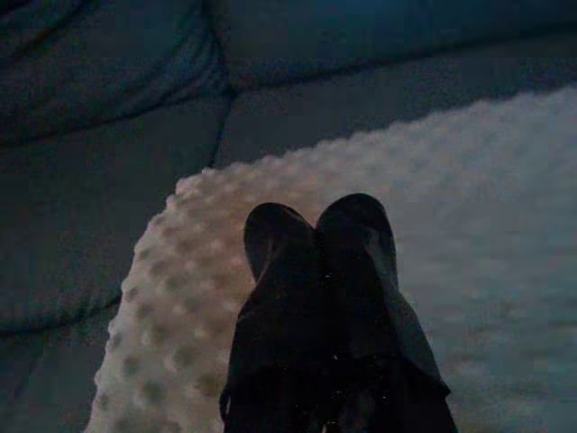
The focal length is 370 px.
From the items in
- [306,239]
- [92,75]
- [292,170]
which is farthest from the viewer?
[92,75]

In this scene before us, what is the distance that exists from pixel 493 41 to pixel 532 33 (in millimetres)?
37

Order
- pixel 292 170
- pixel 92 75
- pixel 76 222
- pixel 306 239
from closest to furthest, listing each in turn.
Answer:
1. pixel 306 239
2. pixel 292 170
3. pixel 76 222
4. pixel 92 75

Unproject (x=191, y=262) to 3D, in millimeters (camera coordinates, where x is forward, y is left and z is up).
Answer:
(131, 36, -16)

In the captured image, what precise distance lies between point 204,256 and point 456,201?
0.098 meters

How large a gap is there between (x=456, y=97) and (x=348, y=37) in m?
0.138

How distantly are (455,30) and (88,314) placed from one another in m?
0.447

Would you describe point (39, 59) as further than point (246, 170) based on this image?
Yes

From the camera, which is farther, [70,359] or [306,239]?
[70,359]

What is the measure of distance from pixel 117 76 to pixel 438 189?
429 millimetres

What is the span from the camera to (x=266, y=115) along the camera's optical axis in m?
0.420

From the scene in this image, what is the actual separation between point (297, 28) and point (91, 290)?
340 millimetres

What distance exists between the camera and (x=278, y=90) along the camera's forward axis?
1.467 feet

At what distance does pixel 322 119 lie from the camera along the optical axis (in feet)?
1.254

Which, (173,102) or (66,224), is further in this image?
(173,102)

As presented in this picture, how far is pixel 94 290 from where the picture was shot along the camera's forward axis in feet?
1.024

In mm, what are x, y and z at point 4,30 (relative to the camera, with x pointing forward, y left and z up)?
(404, 322, 208)

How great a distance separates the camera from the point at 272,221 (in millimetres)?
93

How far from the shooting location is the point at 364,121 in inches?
14.18

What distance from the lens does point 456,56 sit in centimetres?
38.9

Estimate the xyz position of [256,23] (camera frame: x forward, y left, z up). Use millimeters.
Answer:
(417, 42, 223)

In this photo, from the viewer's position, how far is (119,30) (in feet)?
1.378

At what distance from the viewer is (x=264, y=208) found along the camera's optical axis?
0.102 m
